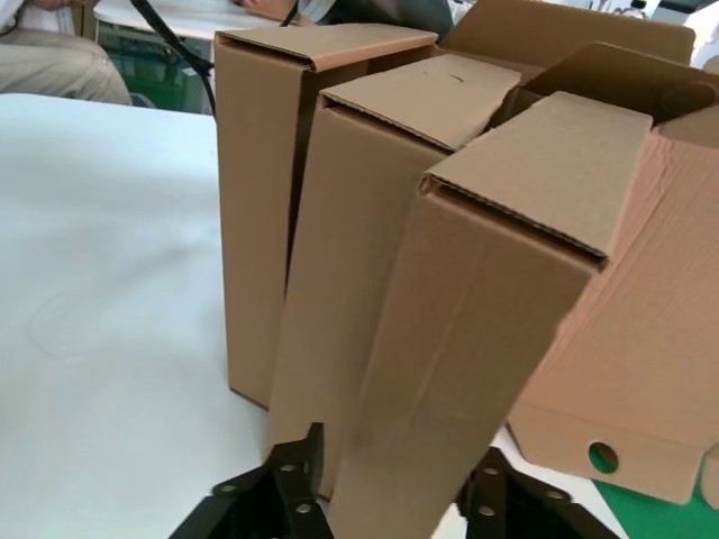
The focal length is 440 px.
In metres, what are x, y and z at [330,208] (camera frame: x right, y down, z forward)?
(-0.012, -0.025, 0.175)

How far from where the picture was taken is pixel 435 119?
0.159 m

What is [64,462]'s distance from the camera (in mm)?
262

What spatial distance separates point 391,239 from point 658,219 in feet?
0.646

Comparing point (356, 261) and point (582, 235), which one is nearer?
point (582, 235)

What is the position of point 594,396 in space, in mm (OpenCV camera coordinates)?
(193, 104, 363)

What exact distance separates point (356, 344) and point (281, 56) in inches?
4.99

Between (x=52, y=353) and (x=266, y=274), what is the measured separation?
0.642ft

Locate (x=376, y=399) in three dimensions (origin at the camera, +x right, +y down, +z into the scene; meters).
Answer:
(0.006, 0.047, 0.165)

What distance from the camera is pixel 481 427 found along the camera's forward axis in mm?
141

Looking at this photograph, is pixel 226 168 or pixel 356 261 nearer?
pixel 356 261

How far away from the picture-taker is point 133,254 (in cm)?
42.1

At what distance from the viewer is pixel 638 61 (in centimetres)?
23.7

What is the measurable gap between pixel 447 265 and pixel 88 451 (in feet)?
0.878

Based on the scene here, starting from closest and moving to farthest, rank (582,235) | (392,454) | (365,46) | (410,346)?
1. (582,235)
2. (410,346)
3. (392,454)
4. (365,46)

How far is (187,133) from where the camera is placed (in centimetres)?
66.2

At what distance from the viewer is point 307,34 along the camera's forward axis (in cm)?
21.6

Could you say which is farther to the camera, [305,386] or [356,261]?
[305,386]

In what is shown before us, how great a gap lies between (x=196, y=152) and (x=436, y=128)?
1.799 feet

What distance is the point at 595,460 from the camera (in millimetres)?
358

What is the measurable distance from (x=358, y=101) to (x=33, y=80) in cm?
130.1

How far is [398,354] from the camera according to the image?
0.488ft

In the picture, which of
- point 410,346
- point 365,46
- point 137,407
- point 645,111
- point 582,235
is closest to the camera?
point 582,235
